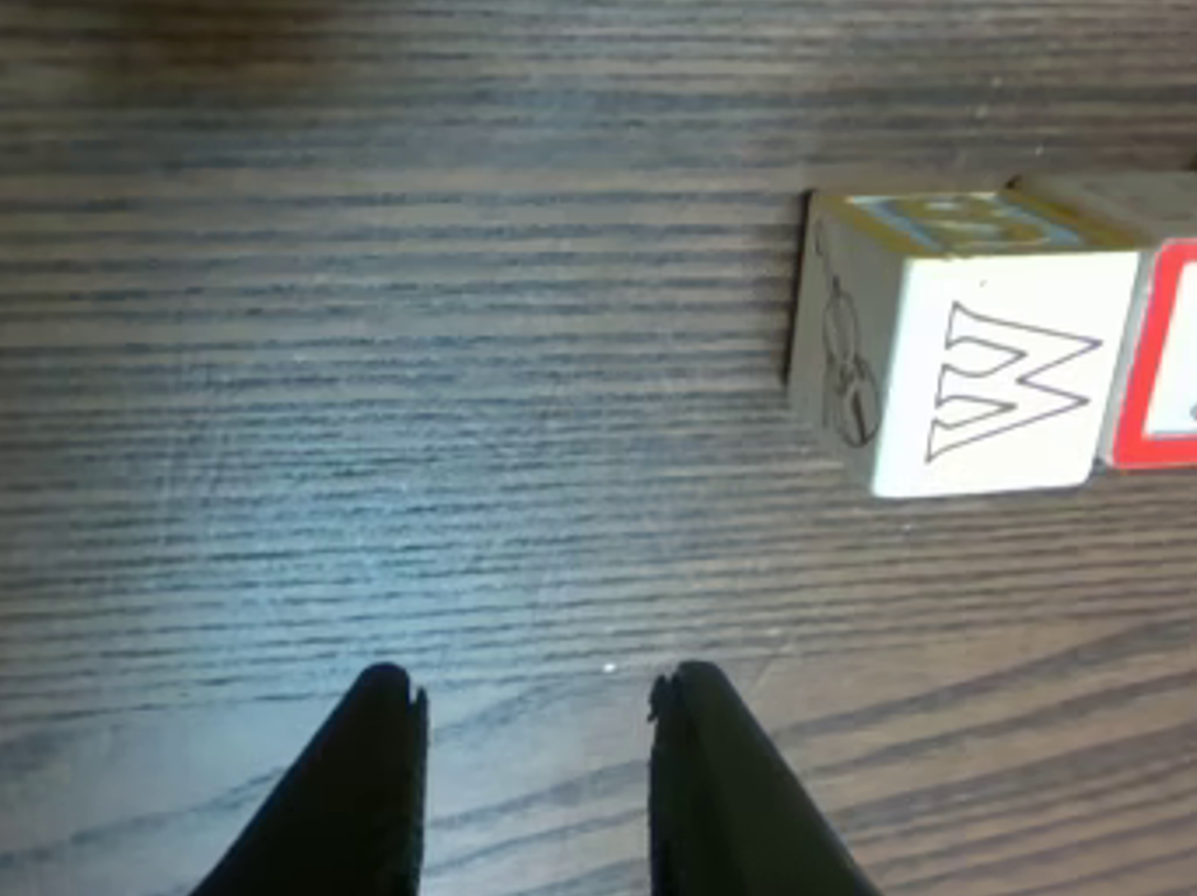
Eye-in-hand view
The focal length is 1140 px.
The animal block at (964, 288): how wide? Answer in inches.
Close to 1.5 inches.
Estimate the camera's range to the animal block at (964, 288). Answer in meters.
I'd estimate 0.126 meters.
